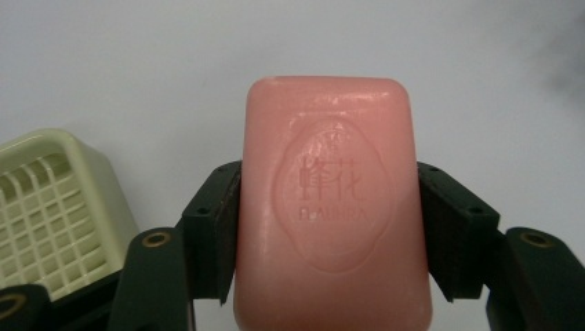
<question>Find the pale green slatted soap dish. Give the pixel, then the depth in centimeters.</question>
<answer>[47, 207], 17 cm</answer>
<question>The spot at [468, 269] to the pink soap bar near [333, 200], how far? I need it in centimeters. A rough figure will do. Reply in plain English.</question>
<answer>My estimate is 4 cm.</answer>
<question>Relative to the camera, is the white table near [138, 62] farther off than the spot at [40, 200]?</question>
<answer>yep</answer>
